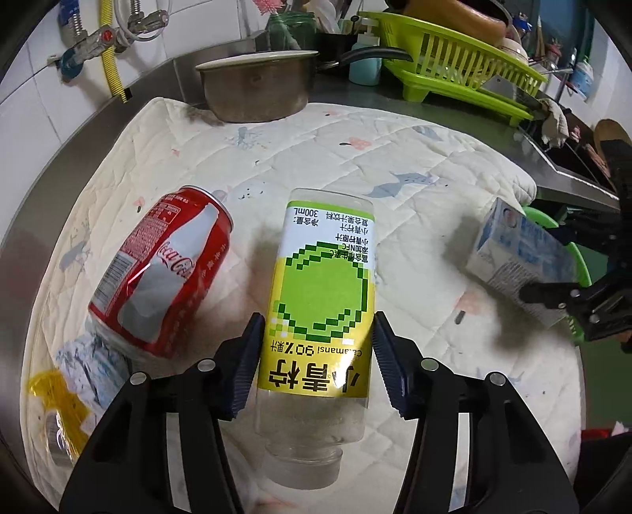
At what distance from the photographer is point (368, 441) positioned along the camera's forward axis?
0.115m

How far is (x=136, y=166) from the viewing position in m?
0.236

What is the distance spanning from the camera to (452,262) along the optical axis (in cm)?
18.2

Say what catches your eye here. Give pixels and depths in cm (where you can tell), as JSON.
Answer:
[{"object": "yellow-green label", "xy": [322, 300], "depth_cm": 11.3}, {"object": "metal pot", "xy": [256, 91], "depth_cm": 25.9}, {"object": "quilted mat", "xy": [395, 158], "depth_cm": 25.4}, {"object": "yellow wrapper", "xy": [55, 391]}, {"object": "red Coca-Cola can", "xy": [162, 269], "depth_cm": 11.4}, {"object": "green dish rack", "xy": [454, 67], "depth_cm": 30.5}]

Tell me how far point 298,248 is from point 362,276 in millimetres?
35

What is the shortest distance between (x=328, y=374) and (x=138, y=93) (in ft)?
1.389

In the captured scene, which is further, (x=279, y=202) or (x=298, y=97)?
(x=298, y=97)

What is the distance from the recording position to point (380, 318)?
4.35 inches

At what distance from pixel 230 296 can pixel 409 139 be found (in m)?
0.280

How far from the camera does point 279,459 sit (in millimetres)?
108

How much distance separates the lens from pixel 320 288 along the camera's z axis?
0.378ft

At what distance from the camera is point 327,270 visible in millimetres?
120

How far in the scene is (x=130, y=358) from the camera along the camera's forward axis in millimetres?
97

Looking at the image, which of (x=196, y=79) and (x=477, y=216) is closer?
(x=477, y=216)

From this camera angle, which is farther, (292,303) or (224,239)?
(224,239)

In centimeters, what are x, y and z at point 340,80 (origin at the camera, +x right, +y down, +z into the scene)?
(4.8, -38.6, 43.6)

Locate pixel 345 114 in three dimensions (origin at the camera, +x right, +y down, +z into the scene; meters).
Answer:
(0.040, -0.207, 0.315)

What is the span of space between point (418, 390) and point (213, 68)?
364mm
